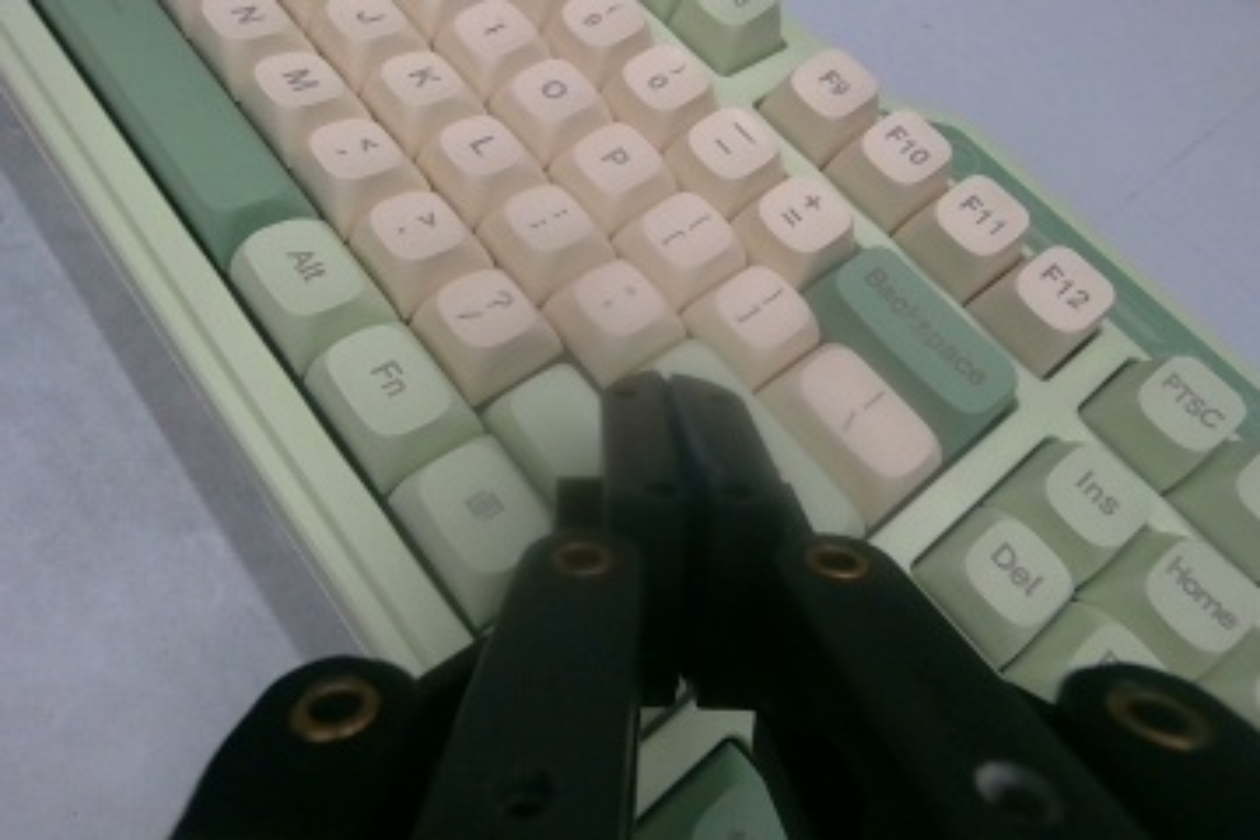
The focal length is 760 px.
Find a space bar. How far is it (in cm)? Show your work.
Location: (229, 183)
Edges: (130, 140), (212, 81)
Size in the image = sqrt((212 - 130)**2 + (140 - 81)**2) = 101 px
Physical size ~ 1.7 cm
Depth = focal length * physical size / size in the image = 760 * 1.7 / 101 = 12.8 cm
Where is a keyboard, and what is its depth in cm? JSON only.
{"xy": [449, 208], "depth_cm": 13.0}
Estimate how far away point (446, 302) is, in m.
0.115
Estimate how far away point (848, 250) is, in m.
0.133
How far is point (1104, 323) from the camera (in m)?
0.139
